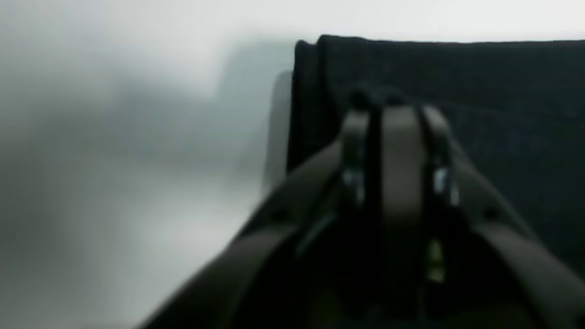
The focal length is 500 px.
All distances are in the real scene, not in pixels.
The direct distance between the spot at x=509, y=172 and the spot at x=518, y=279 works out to 14 centimeters.
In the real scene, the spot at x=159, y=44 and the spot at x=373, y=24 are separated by 10 centimeters, point to point.
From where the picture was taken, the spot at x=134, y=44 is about 24 centimeters away.
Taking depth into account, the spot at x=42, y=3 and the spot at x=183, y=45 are 7 centimeters apart.
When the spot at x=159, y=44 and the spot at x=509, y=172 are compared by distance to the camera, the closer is the spot at x=509, y=172.
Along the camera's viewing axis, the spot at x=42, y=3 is 25 centimeters out.
